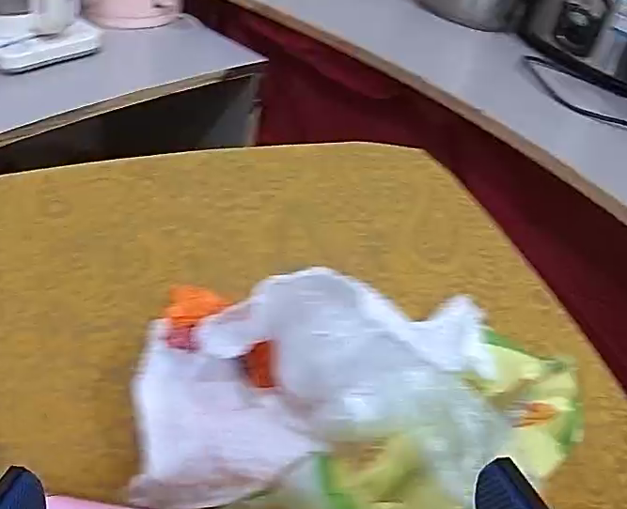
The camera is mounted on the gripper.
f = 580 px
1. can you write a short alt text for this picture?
a pile of crumpled bags and wrappers on a mustard-yellow table, with grey counters behind it.
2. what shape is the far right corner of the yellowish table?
it's cut off at an angle rather than coming to a square corner.
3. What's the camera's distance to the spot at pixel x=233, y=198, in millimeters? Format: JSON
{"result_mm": 427}
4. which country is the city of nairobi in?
nairobi is in kenya.
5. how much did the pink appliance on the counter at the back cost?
there's no way to tell its price from the photo.
